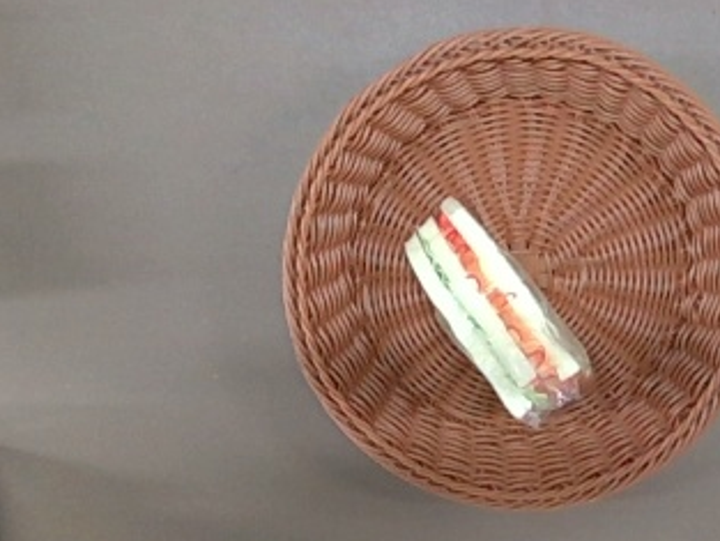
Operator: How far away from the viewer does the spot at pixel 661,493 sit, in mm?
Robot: Approximately 594 millimeters
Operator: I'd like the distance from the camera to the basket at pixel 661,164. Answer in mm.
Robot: Approximately 552 millimeters
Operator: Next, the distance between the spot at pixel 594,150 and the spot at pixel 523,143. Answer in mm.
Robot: Approximately 45 millimeters
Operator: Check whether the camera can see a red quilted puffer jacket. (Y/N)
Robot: N
